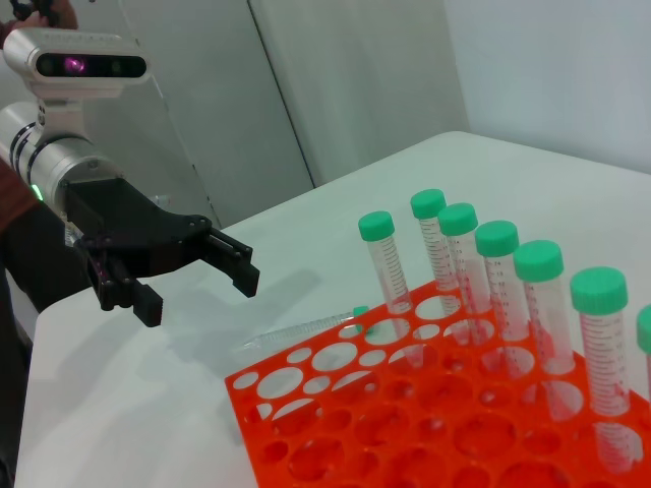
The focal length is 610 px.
Operator: Quick one: the point at [405, 446] nearer the lens than the point at [604, 245]?
a. No b. Yes
Robot: b. Yes
Operator: Quick one: the point at [407, 412] nearer the lens than the point at [297, 347]?
a. Yes b. No
Robot: a. Yes
Operator: Quick one: the point at [338, 137] nearer the lens than the point at [186, 415]?
a. Yes b. No
Robot: b. No
Operator: From where this photo was taken, how far away is the point at [490, 309]?
a. 742 millimeters b. 180 millimeters c. 365 millimeters
Robot: c. 365 millimeters
